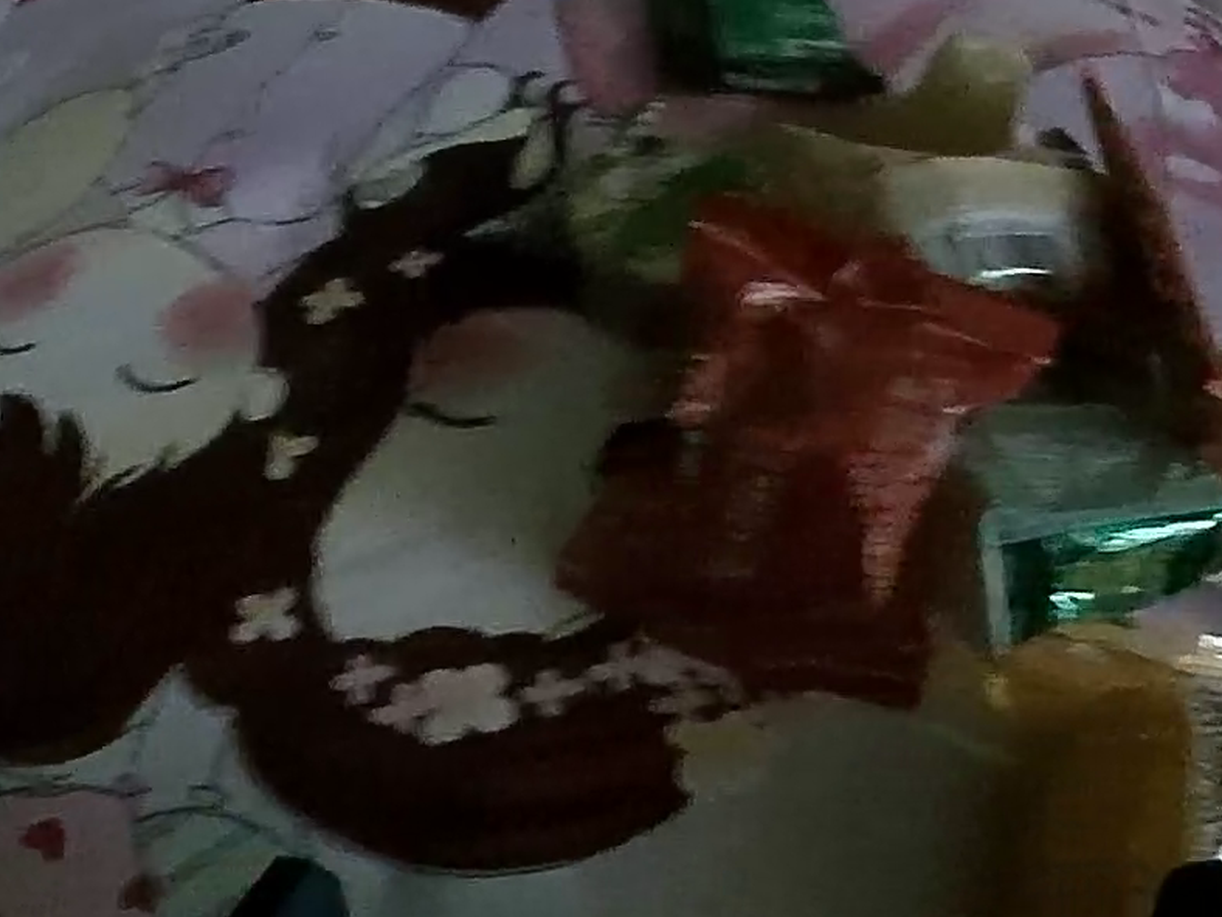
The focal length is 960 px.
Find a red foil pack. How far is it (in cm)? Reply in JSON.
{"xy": [751, 542], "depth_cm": 15.6}
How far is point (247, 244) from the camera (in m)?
0.192
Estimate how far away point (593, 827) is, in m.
0.165
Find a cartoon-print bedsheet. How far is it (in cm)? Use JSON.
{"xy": [113, 486], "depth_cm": 16.8}
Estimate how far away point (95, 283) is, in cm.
18.0
